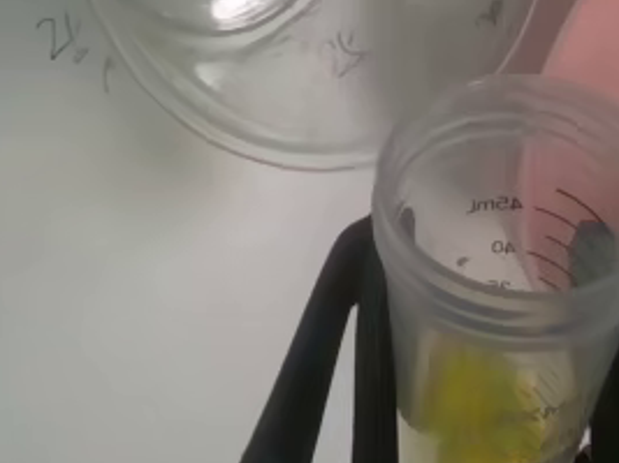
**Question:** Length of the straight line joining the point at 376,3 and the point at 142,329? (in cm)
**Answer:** 13.0 centimeters

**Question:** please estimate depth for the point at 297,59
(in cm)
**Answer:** 23.9 centimeters

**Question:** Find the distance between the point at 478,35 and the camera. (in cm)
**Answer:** 25.4 centimeters

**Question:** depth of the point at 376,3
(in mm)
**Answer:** 239 millimeters

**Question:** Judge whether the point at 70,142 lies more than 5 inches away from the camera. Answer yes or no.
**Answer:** Yes

